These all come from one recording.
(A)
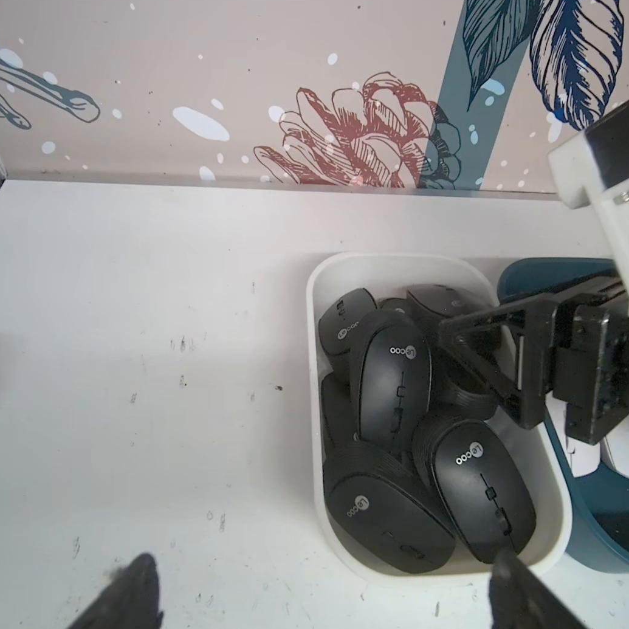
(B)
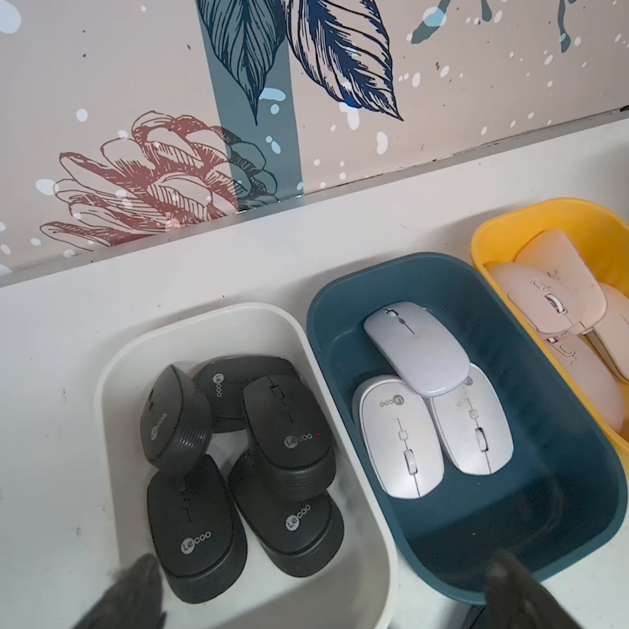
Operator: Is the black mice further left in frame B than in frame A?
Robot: yes
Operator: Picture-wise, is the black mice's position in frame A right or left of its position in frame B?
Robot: right
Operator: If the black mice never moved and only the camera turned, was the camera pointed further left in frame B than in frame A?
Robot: no
